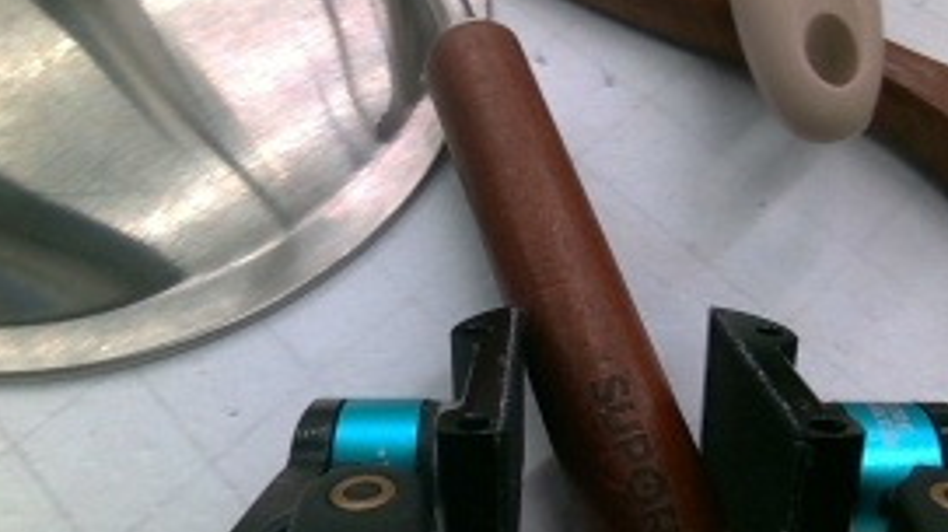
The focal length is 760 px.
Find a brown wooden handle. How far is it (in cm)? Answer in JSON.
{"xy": [617, 428], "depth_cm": 8.4}
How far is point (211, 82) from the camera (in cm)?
14.2
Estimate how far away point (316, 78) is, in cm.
14.3
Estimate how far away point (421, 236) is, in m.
0.132
